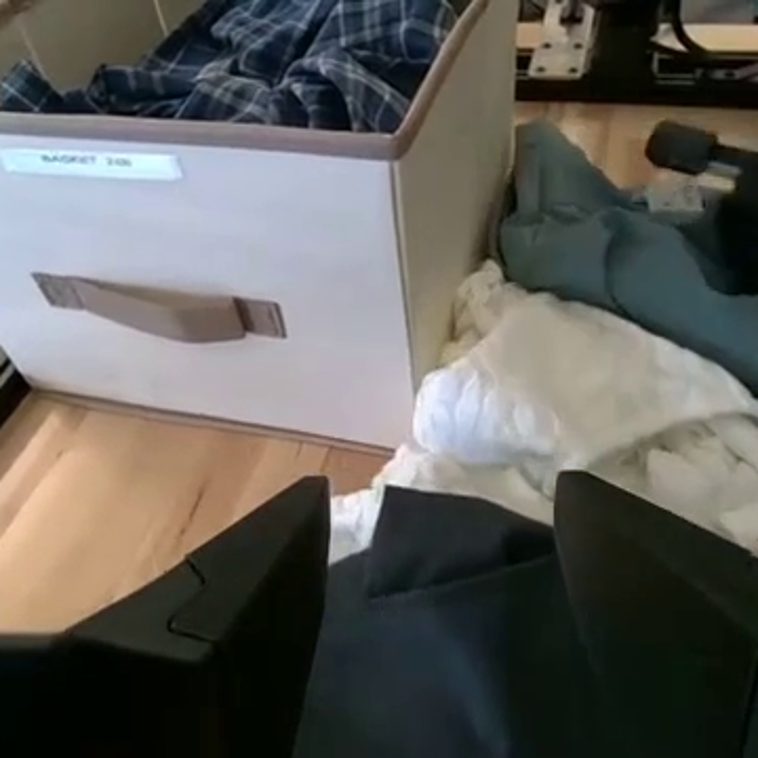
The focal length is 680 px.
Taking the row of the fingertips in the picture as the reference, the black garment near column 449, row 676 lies below it.
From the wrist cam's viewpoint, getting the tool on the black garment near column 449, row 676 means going down.
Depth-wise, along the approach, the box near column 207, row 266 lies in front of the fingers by 228 millimeters.
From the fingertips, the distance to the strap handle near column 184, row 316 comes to 265 millimeters.
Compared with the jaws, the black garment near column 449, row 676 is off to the right.
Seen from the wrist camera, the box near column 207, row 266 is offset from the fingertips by 90 millimeters left.
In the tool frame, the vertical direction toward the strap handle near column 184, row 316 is down.
